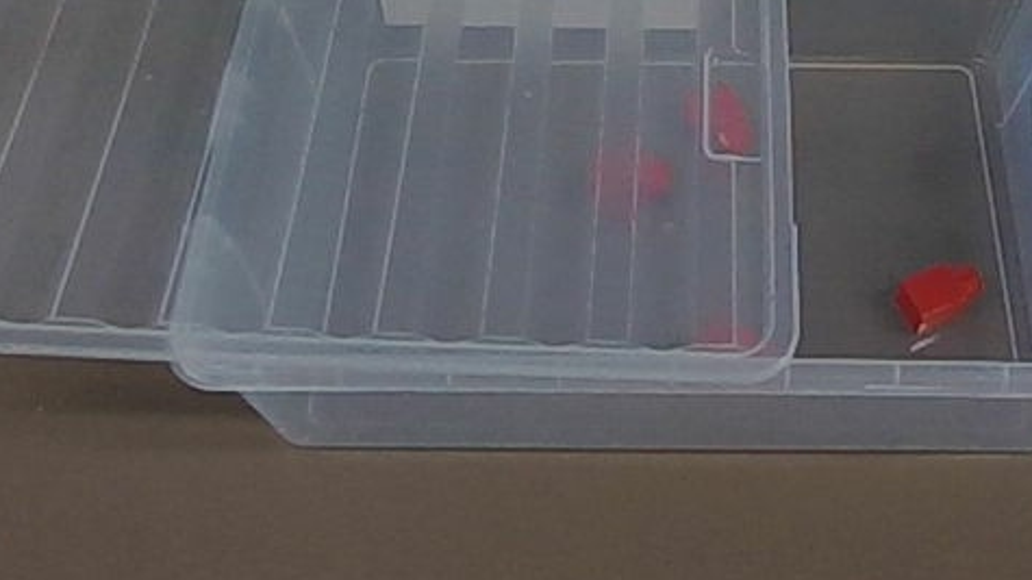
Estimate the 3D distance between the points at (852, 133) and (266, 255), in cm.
47.6
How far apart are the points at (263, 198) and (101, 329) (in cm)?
11.7
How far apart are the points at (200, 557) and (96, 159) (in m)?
0.266
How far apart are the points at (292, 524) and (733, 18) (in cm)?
44.3
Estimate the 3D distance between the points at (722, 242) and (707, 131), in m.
0.088
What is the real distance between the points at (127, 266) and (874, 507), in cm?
49.6
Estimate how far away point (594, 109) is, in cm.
86.2
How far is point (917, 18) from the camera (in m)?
1.132
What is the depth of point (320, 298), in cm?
77.0
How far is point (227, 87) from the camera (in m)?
0.860
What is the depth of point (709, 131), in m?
0.855
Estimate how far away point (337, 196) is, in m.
0.815
